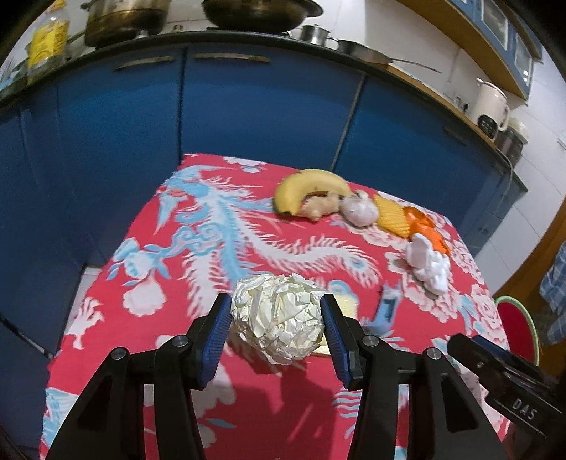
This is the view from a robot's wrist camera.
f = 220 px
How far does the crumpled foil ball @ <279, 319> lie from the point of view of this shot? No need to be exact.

4 inches

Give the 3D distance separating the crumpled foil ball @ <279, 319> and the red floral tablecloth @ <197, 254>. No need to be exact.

5 inches

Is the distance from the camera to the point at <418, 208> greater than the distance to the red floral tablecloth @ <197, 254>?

Yes

